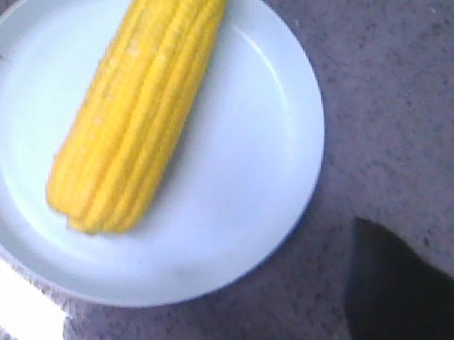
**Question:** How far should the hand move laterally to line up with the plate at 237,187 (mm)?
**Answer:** 34 right

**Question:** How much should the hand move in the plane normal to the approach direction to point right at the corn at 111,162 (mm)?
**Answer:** 27 left, 26 down

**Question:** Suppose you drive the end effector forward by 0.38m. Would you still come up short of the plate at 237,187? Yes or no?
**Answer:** No.

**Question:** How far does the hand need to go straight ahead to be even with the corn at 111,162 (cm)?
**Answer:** 12.2

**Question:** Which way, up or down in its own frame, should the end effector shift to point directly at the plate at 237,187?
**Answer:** down

